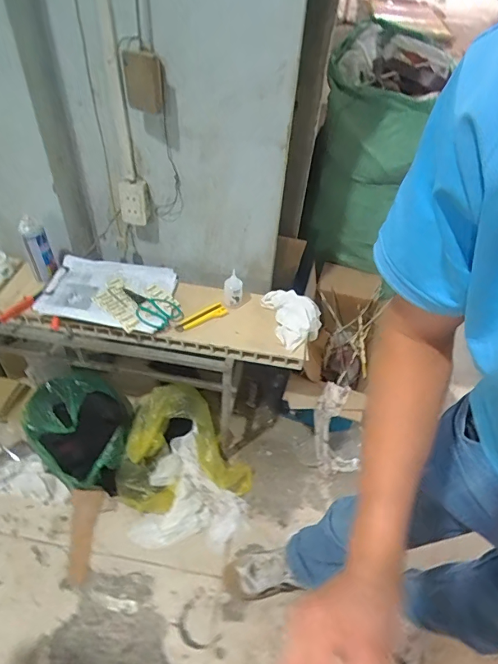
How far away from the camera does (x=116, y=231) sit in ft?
3.94

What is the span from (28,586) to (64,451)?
1.110 feet

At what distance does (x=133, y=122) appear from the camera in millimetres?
1046

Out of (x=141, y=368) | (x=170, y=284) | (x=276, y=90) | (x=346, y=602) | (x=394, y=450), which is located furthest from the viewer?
(x=141, y=368)

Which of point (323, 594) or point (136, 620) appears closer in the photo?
point (323, 594)

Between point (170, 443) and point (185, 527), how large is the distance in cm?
23.6

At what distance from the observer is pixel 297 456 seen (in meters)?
1.40

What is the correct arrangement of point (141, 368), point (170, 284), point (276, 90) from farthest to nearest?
point (141, 368) > point (170, 284) > point (276, 90)

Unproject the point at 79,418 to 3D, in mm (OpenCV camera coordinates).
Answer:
(-491, 250, 1239)

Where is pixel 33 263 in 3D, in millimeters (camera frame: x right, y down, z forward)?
(-564, -179, 1119)

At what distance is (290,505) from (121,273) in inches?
33.07

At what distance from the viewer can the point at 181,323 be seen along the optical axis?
105.3cm

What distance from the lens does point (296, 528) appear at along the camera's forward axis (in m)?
1.26

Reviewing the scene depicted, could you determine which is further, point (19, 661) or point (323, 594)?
point (19, 661)

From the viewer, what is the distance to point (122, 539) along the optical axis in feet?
3.84

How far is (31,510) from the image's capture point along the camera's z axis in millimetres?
1215

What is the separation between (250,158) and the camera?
1071 millimetres

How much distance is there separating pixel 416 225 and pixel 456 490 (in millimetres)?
420

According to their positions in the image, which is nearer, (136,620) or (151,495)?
(136,620)

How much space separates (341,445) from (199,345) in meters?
0.66

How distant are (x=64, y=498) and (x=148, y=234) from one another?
0.82 m

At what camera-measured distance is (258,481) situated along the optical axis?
1.33 metres

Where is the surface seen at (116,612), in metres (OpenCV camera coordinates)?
(-0.331, 0.702, 1.069)
